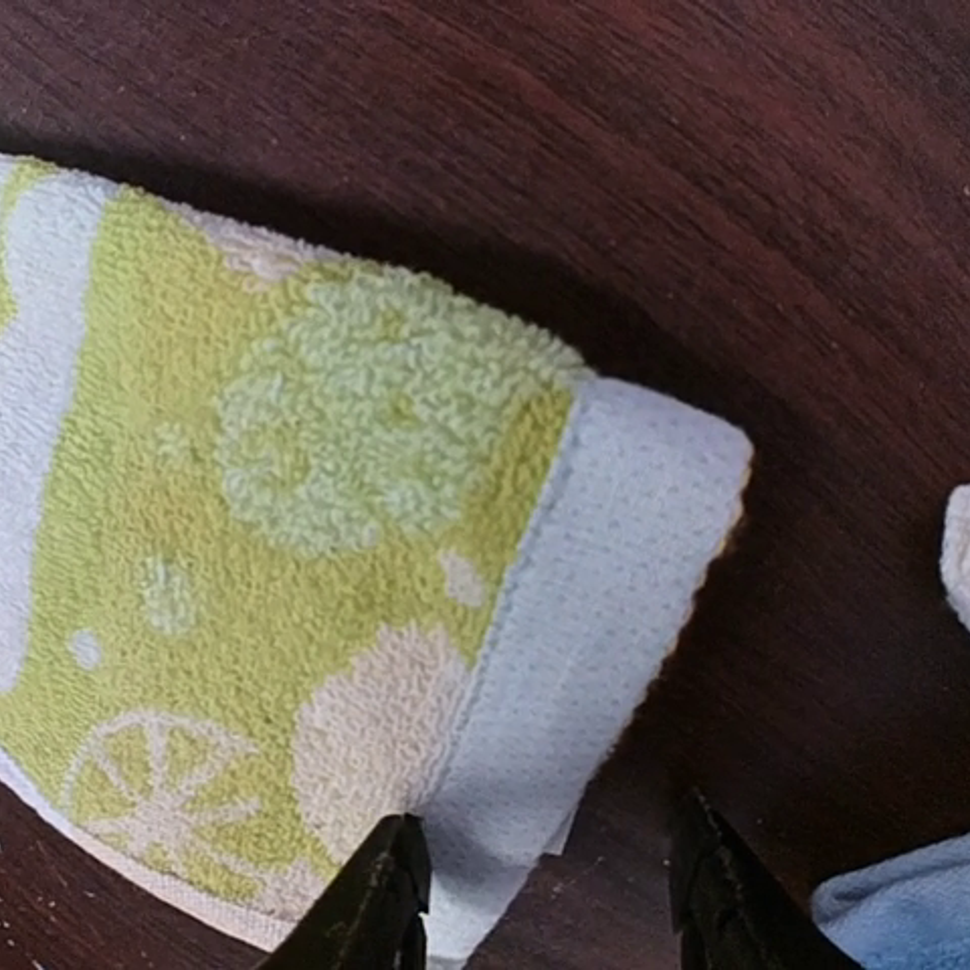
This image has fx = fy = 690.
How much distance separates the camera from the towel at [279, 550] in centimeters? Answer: 8.3 cm
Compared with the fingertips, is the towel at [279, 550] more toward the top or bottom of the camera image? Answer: Top
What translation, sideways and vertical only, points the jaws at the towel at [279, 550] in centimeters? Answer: Left 3.5 cm, up 4.5 cm
